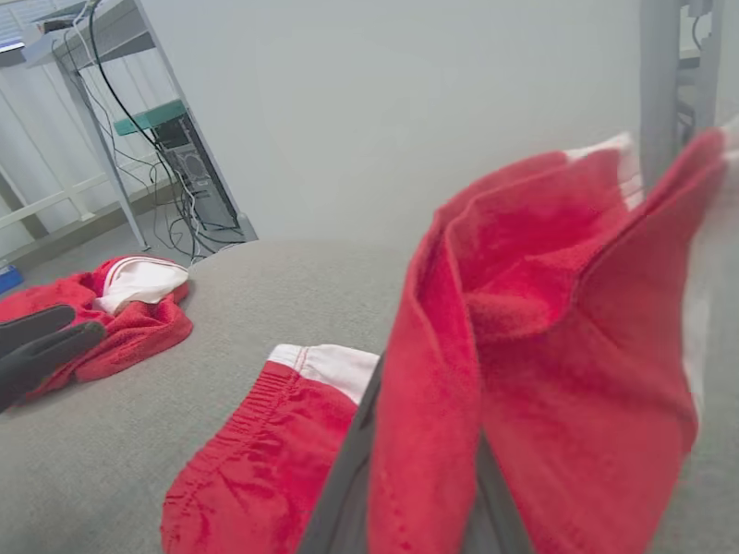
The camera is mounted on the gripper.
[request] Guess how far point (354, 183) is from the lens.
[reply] Approximately 87.8 centimetres
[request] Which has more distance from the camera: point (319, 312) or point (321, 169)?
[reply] Point (321, 169)
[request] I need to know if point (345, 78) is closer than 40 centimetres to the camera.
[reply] Nope
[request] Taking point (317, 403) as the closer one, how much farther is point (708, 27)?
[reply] Approximately 21.7 centimetres
